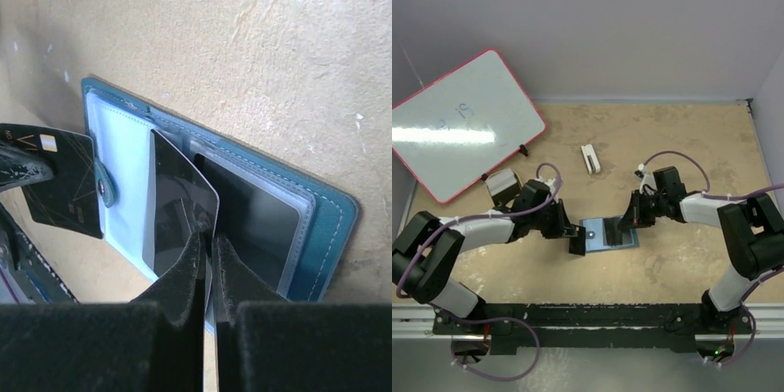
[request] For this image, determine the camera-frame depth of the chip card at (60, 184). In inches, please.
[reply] 8.9
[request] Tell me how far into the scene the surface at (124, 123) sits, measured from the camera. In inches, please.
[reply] 7.0
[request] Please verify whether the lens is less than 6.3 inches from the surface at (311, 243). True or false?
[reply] true
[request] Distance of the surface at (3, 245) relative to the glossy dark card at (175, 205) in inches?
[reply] 14.7
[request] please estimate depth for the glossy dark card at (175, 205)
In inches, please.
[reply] 6.5
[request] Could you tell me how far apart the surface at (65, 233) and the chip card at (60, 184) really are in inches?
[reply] 4.0
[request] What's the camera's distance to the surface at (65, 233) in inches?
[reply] 12.4
